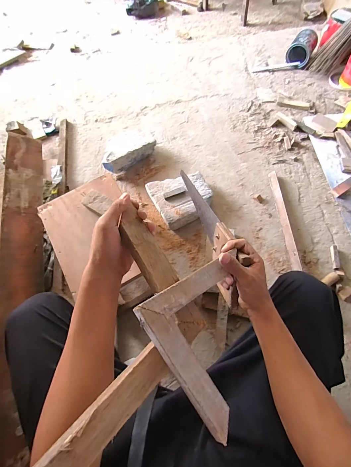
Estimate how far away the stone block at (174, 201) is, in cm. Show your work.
Opposite edges: (157, 210), (206, 182)
Physical size ≈ 20.6 cm
Apparent size = √((206 − 157)² + (210 − 182)²) = 56 px
Focal length ≈ 240 px
Depth = focal length × physical size / apparent size = 240 × 20.6 / 56 = 88.3 cm
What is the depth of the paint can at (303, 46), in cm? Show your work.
Opposite edges: (309, 28), (291, 63)
Physical size ≈ 19.2 cm
Apparent size = √((309 − 291)² + (63 − 28)²) = 39 px
Depth = focal length × physical size / apparent size = 240 × 19.2 / 39 = 118.2 cm
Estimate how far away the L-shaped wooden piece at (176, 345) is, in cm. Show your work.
Opposite edges: (141, 303), (226, 444)
Physical size ≈ 21.7 cm
Apparent size = √((226 − 141)² + (444 − 303)²) = 165 px
Depth = focal length × physical size / apparent size = 240 × 21.7 / 165 = 31.6 cm
